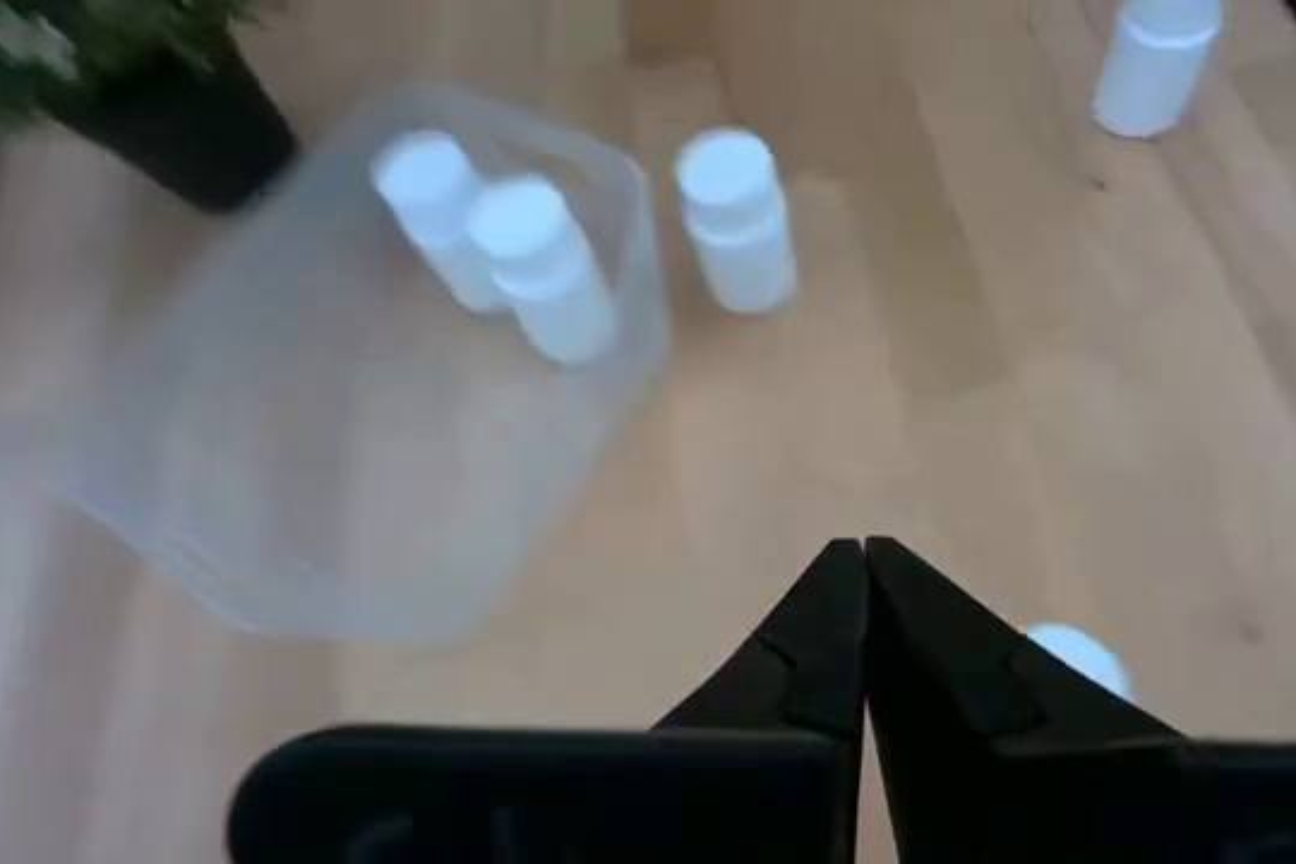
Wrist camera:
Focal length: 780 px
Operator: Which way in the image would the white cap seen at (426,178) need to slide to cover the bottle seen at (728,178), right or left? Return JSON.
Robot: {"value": "right"}
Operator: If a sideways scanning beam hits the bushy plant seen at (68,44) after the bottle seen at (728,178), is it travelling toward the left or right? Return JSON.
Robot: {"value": "left"}
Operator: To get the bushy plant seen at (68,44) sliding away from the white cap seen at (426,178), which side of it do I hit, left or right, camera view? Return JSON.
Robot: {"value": "right"}
